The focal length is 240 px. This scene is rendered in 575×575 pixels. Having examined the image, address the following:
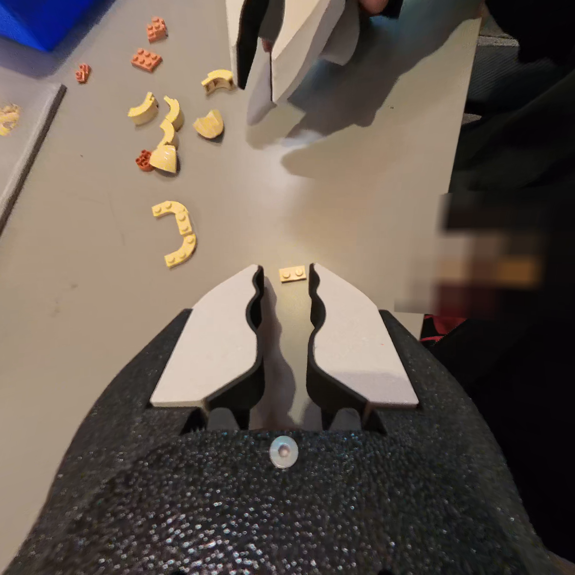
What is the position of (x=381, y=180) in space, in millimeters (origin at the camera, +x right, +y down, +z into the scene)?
(63, -71, 160)

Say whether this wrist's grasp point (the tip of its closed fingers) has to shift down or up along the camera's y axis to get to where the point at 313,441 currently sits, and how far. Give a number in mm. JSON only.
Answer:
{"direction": "down", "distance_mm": 43}

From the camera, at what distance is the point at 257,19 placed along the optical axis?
0.14m

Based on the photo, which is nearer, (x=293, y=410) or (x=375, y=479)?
(x=375, y=479)

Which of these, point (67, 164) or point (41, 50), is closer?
point (67, 164)

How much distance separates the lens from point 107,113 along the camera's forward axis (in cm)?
20.2

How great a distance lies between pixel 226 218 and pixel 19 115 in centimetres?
21.8

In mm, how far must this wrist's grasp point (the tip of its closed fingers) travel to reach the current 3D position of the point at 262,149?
98

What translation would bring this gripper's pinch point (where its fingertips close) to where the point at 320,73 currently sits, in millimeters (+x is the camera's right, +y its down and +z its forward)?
(26, -154, 43)

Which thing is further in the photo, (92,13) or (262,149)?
(92,13)

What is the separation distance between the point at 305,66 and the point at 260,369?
16.3 cm

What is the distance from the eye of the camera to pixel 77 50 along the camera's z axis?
0.735 feet

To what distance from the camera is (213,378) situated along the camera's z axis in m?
0.07

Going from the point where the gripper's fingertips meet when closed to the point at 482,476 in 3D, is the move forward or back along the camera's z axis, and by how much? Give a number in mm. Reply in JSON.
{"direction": "back", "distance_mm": 94}

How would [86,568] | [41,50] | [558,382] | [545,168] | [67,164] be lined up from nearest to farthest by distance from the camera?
[86,568]
[558,382]
[545,168]
[67,164]
[41,50]

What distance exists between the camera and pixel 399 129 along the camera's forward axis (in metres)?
0.17

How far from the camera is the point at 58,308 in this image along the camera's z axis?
164mm

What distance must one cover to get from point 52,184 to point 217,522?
25.9cm

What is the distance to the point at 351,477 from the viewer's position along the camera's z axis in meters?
0.04

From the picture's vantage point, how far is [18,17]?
192mm

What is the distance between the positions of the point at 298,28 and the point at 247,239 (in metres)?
0.11

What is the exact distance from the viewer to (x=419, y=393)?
0.06 meters

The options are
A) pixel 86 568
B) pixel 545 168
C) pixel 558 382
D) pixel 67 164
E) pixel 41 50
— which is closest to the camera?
pixel 86 568

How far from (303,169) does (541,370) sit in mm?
182

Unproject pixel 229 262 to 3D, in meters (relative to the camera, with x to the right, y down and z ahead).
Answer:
(-0.038, -0.016, 0.159)

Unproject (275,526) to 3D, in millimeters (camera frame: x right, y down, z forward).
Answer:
(-2, 40, 40)

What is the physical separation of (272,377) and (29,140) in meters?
0.27
